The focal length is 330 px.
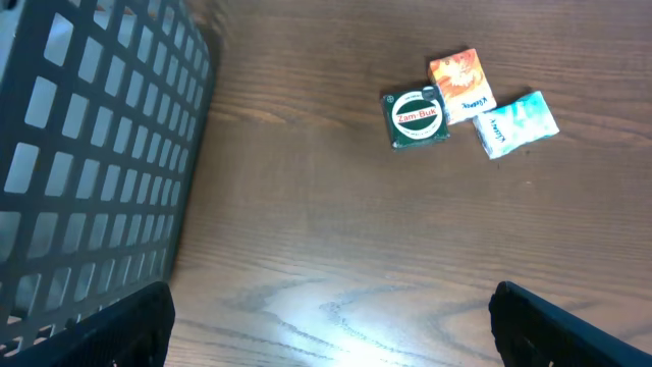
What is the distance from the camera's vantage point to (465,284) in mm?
370

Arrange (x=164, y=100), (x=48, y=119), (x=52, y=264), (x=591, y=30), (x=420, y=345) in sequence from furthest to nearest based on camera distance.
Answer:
(x=591, y=30), (x=420, y=345), (x=164, y=100), (x=52, y=264), (x=48, y=119)

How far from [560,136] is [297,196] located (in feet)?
1.03

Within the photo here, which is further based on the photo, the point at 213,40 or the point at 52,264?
the point at 213,40

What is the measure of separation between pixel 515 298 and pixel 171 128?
12.40 inches

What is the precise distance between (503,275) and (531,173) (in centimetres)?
12.1

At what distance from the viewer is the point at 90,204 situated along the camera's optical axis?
0.713ft

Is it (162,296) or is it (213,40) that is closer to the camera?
(162,296)

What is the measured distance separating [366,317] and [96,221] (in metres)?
0.28

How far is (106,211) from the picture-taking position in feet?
0.77

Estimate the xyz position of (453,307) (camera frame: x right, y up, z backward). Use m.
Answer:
(0.140, -0.138, -0.368)

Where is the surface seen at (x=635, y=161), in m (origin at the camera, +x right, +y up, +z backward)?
(0.349, 0.026, -0.373)

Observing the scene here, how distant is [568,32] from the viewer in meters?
0.40

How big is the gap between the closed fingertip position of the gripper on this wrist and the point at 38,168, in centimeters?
17.5

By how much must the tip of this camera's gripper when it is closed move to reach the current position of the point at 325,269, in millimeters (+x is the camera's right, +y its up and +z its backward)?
(-3, -65, -287)

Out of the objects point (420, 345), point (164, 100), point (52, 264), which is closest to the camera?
point (52, 264)

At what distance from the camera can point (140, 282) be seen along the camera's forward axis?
1.009ft

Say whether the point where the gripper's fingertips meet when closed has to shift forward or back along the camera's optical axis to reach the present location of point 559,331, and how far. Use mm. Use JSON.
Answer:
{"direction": "back", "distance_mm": 30}

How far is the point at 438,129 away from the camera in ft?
1.21

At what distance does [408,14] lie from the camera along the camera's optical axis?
413 millimetres

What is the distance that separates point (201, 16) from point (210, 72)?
0.329ft

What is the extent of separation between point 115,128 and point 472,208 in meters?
0.35

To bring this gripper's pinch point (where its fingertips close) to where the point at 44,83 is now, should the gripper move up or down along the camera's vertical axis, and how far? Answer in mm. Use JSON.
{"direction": "up", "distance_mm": 86}

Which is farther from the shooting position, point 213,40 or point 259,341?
point 213,40

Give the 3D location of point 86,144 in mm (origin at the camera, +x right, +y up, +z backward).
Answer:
(-152, 25, -205)

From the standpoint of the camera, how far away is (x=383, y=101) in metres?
0.38

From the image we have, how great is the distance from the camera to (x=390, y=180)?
1.277ft
